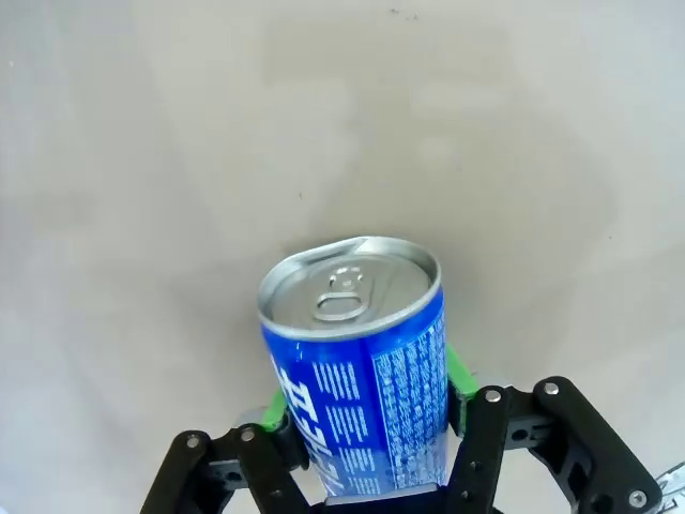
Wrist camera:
Prompt: Please report the distance between the lens and the surface at (532, 236). Use centimetres.
Response: In this image, the depth of the surface at (532, 236) is roughly 13.1cm.

Prompt: Is the surface at (585, 348) out past 33cm from the camera? Write 1 for yes and 0 for no.
Response: 0

Prompt: Please give distance of the surface at (532, 236) from the surface at (469, 120). Use centimetres.
Response: The surface at (532, 236) and the surface at (469, 120) are 4.9cm apart.

Prompt: Camera-to-surface at (395, 169) range? Use centimetres.
Response: From the lens, the surface at (395, 169) is about 12.3cm away.

Prompt: Say whether the surface at (174, 320) sits closer to the lens than the surface at (229, 20) does. Write 1 for yes and 0 for no.
Response: 0

Prompt: Please verify whether the lens is less than 5cm from the surface at (469, 120). Write 1 for yes and 0 for no.
Response: 0

Prompt: Calculate the distance from the surface at (174, 320) to the surface at (585, 348). Use centimetres.
Response: Measured in 3D, the distance from the surface at (174, 320) to the surface at (585, 348) is 18.1cm.

Prompt: Could you check if the surface at (480, 38) is closer to the camera than 5cm? Write 1 for yes and 0 for no.
Response: 0

